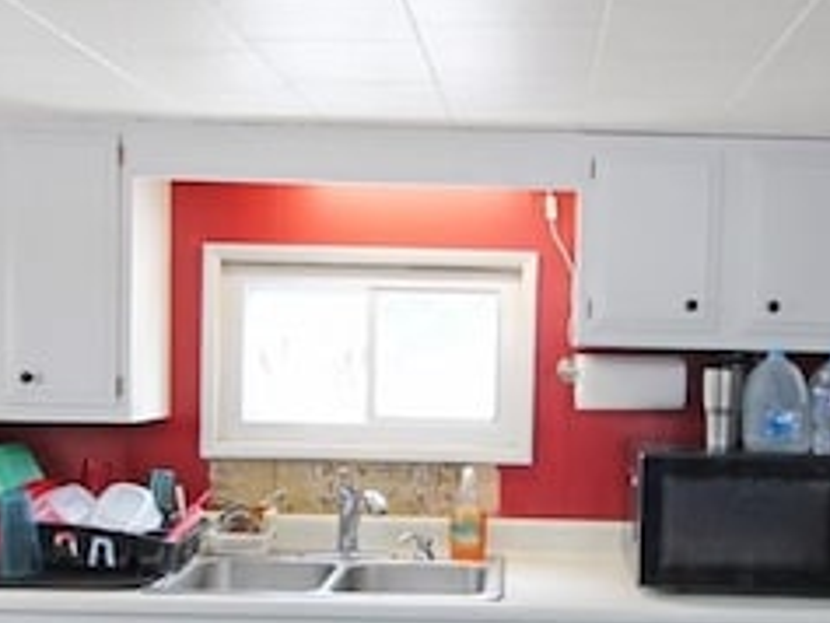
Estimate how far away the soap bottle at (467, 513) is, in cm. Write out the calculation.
Opposite edges: (472, 465), (467, 562)
Actual size ≈ 27.1 cm
Apparent size = √((472 − 467)² + (562 − 465)²) = 97 px
Focal length ≈ 1090 px
Depth = focal length × actual size ÷ apparent size = 1090 × 27.1 ÷ 97 = 304.5 cm
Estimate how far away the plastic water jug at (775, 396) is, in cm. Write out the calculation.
Opposite edges: (775, 350), (775, 453)
Actual size ≈ 26.9 cm
Apparent size = 453 − 350 = 103 px
Depth = focal length × actual size ÷ apparent size = 1090 × 26.9 ÷ 103 = 284.7 cm
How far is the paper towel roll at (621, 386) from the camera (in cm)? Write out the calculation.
Opposite edges: (570, 382), (688, 382)
Actual size ≈ 32.9 cm
Apparent size = 688 − 570 = 118 px
Depth = focal length × actual size ÷ apparent size = 1090 × 32.9 ÷ 118 = 303.9 cm
